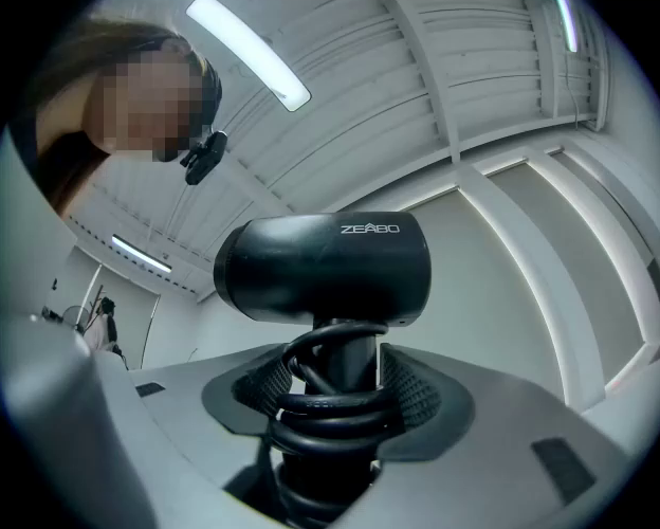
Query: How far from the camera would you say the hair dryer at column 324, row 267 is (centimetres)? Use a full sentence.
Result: Seen from the camera, the hair dryer at column 324, row 267 lies at a depth of 9.8 cm.
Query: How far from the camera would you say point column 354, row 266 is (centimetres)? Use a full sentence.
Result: Seen from the camera, point column 354, row 266 lies at a depth of 9.6 cm.
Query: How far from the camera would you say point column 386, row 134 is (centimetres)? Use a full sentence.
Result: Seen from the camera, point column 386, row 134 lies at a depth of 121.2 cm.
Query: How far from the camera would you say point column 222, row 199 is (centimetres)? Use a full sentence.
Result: Seen from the camera, point column 222, row 199 lies at a depth of 163.8 cm.
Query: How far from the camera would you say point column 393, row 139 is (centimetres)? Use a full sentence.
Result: Seen from the camera, point column 393, row 139 lies at a depth of 124.2 cm.
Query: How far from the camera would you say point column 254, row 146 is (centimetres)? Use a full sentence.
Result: Seen from the camera, point column 254, row 146 lies at a depth of 122.9 cm.
